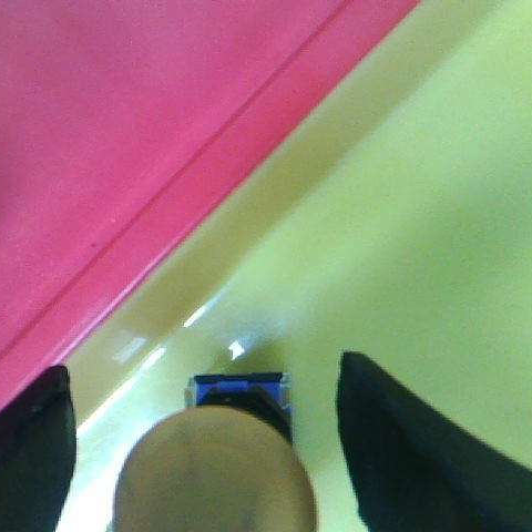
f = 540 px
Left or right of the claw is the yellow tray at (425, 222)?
Right.

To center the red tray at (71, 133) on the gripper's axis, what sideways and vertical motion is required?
48 millimetres to the left, 43 millimetres up.

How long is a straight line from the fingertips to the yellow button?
About 19 millimetres.

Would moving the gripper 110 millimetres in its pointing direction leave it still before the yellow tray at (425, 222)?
No.

